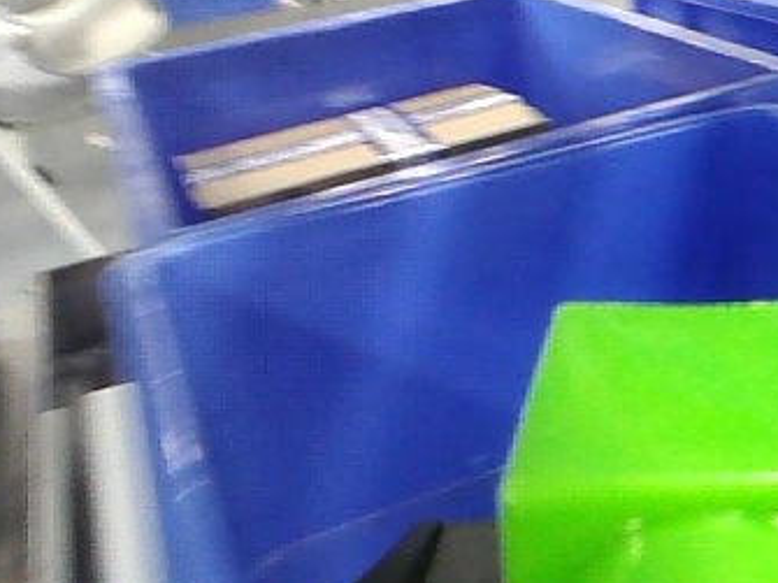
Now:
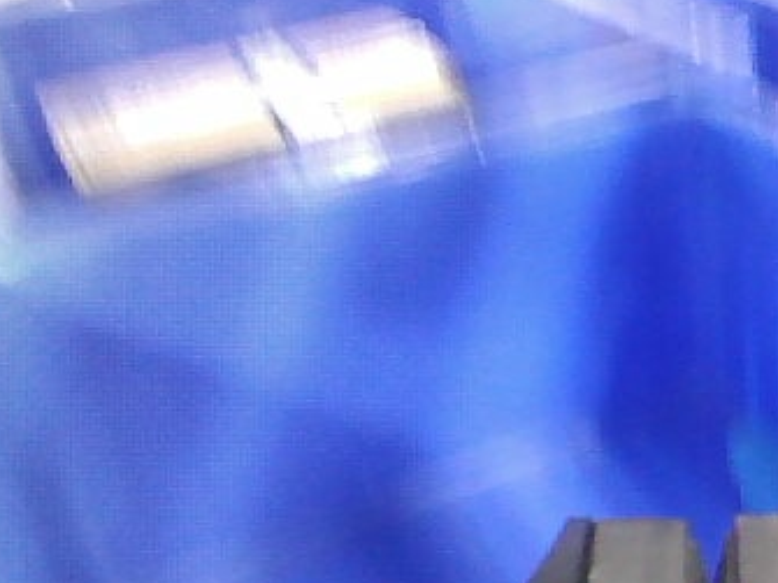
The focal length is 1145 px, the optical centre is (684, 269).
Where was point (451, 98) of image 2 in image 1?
[532, 124]
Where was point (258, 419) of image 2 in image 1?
[382, 383]
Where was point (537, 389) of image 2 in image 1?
hidden
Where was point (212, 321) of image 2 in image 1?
[345, 294]
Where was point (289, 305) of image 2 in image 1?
[408, 281]
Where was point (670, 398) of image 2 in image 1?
hidden
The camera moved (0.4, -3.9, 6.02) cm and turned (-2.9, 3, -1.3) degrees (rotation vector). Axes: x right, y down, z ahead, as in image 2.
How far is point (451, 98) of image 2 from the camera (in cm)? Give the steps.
Same point in image 1: (532, 124)
Lens distortion: small
Without the rotation = (532, 124) rotated by (2.9, -3, 1.3) degrees = (473, 59)
Disparity in y = 59 - 98 = -39 px
Pixels from centre = 59 - 269 = -210 px
Depth = (focal length * move down - pixels from centre * move ahead) / disparity = (1145 * (-3.9) - (-210) * 6.02) / (-39) = (-4465.5 - (-1264.2)) / (-39) = -3201.3 / (-39) = 82.1 cm
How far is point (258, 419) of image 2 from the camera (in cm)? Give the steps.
Same point in image 1: (382, 383)
Lens distortion: small
Without the rotation = (382, 383) rotated by (2.9, -3, 1.3) degrees = (316, 318)
Disparity in y = 318 - 419 = -101 px
Pixels from centre = 318 - 269 = 49 px
Depth = (focal length * move down - pixels from centre * move ahead) / disparity = (1145 * (-3.9) - 49 * 6.02) / (-101) = (-4465.5 - 294.98) / (-101) = -4760.48 / (-101) = 47.1 cm
